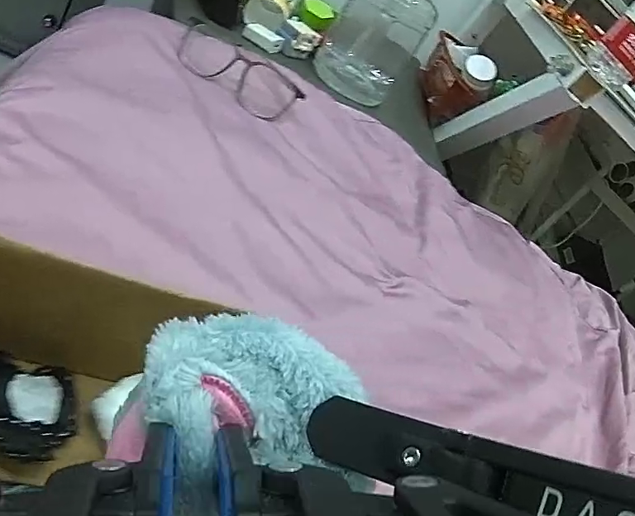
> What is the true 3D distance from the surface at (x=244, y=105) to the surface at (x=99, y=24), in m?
Looks like 0.167 metres.
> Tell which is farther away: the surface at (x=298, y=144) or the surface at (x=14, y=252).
The surface at (x=298, y=144), it's more distant.
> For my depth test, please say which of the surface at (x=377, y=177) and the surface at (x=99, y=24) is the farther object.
The surface at (x=377, y=177) is further away.
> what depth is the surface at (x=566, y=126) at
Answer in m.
It's 1.055 metres away.
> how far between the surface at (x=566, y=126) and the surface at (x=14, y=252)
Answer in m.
Approximately 1.036 metres.
